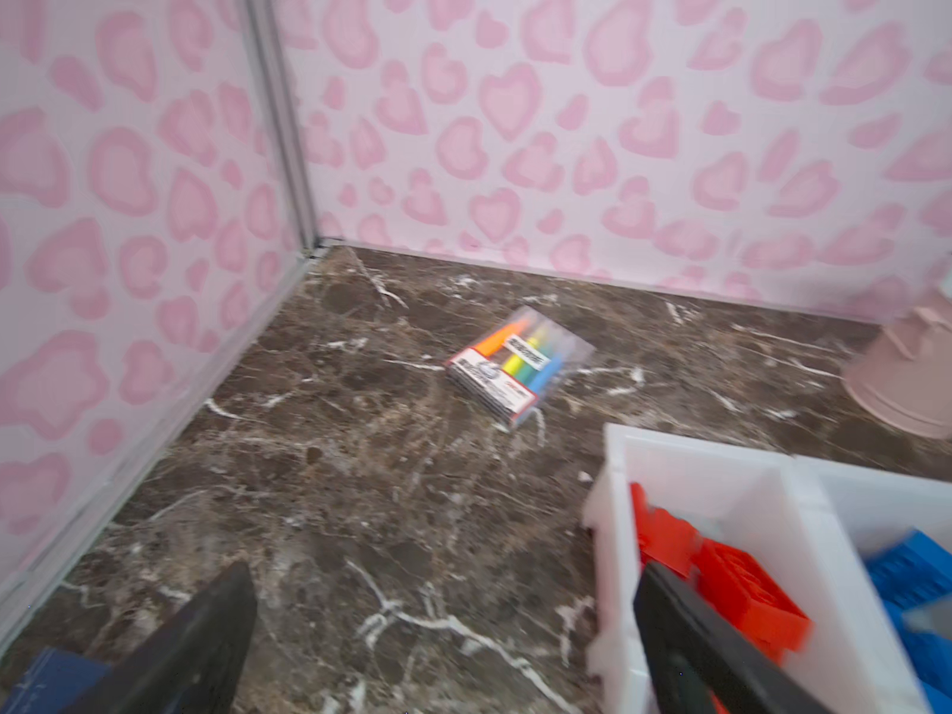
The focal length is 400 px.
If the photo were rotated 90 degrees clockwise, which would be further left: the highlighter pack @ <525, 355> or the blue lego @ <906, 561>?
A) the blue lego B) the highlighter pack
A

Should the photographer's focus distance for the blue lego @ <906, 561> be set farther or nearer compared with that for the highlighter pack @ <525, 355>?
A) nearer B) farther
A

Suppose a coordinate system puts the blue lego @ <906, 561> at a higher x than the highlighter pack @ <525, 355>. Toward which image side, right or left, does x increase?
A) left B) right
B

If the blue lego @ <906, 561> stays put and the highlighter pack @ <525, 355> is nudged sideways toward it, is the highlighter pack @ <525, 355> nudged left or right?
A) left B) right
B

